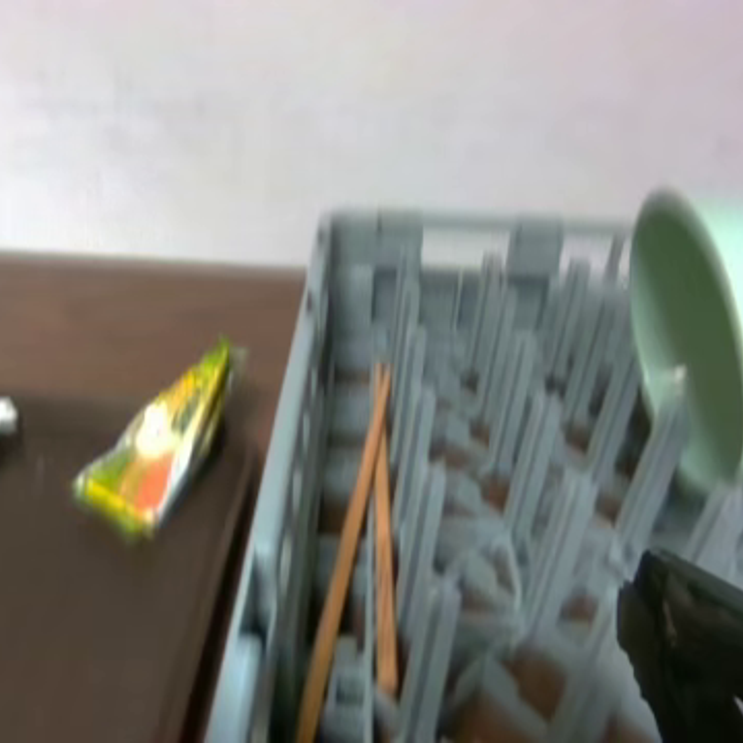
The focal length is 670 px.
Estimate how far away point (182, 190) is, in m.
0.594
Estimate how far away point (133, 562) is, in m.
0.317
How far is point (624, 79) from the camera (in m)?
0.502
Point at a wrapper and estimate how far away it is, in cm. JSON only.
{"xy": [128, 486], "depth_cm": 34.8}
